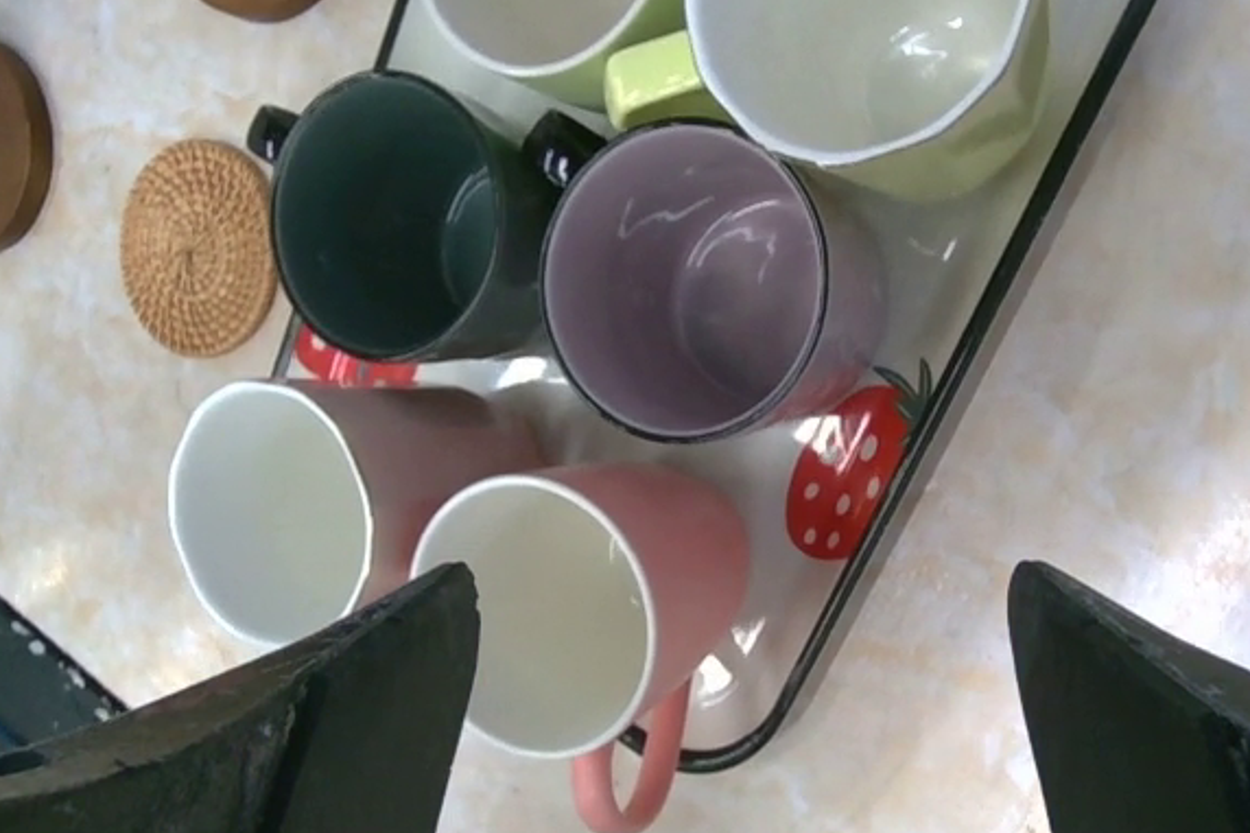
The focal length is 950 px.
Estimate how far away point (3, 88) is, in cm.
46.4
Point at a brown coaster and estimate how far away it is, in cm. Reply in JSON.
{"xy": [197, 215], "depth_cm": 43.1}
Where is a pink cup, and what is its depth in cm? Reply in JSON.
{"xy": [602, 545], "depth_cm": 28.1}
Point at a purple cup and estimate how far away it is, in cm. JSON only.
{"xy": [711, 272], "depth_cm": 34.0}
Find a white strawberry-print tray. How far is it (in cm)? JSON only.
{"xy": [822, 477], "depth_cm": 34.0}
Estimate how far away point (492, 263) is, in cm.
27.9
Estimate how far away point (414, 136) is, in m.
0.317
